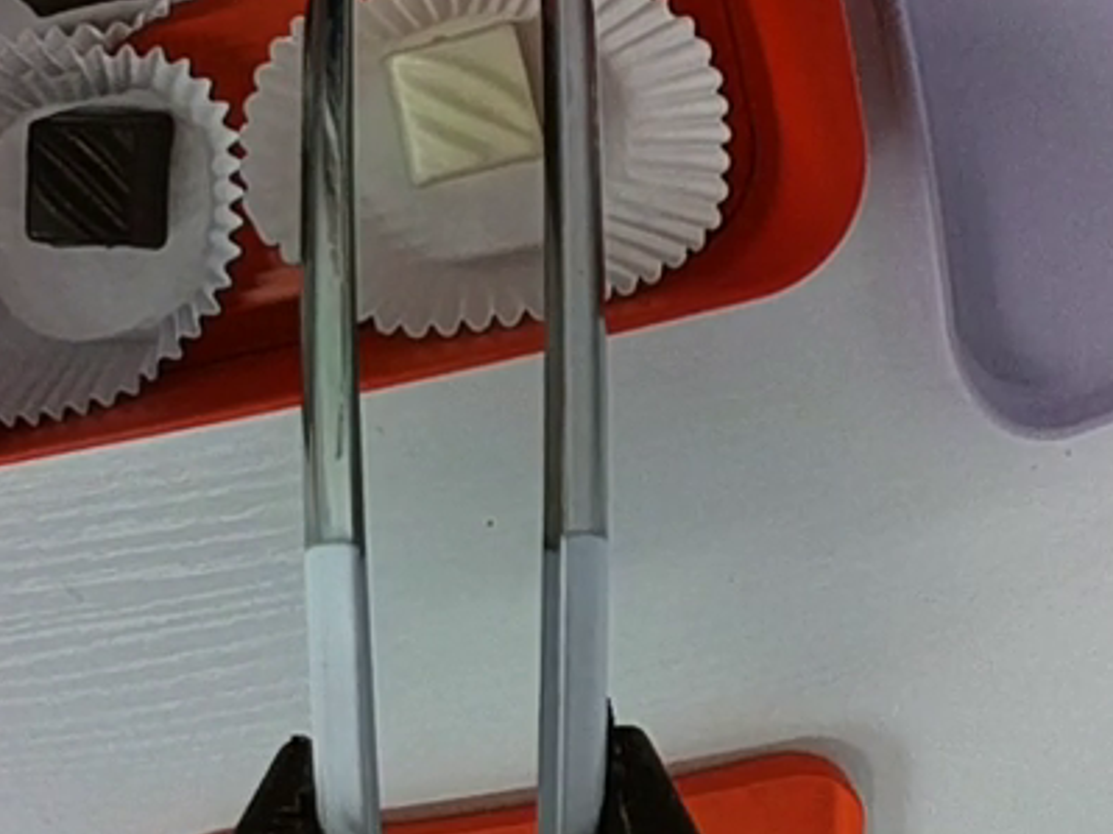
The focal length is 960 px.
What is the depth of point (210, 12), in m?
0.17
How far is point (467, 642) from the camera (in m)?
0.20
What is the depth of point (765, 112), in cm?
16.6
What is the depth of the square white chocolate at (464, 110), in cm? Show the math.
Real span ≈ 2.5 cm
Endpoints: (447, 36), (479, 171)
Apparent span = sqrt((479 - 447)^2 + (171 - 36)^2) = 139 px
Distance = focal length * real span / apparent span = 960 * 2.5 / 139 = 17.3 cm
